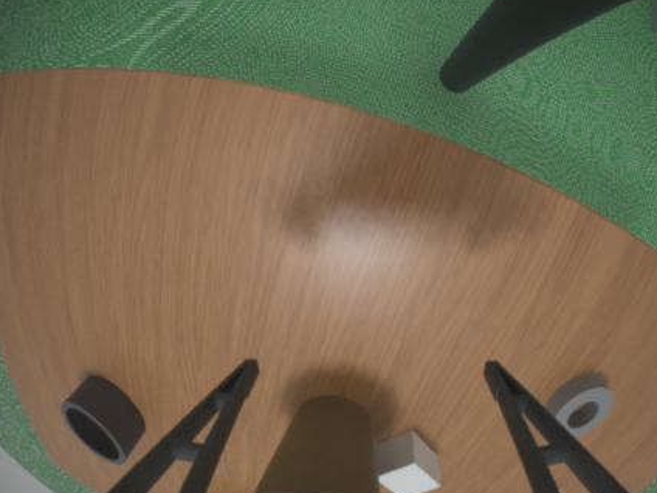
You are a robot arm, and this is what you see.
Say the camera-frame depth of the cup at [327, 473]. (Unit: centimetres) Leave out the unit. 15.6
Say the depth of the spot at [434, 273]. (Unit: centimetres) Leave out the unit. 19.5
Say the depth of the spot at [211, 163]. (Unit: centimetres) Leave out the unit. 19.6
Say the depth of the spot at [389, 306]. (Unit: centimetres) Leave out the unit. 20.6
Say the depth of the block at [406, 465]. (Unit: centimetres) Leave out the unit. 20.5
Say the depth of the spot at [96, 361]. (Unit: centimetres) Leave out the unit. 27.5
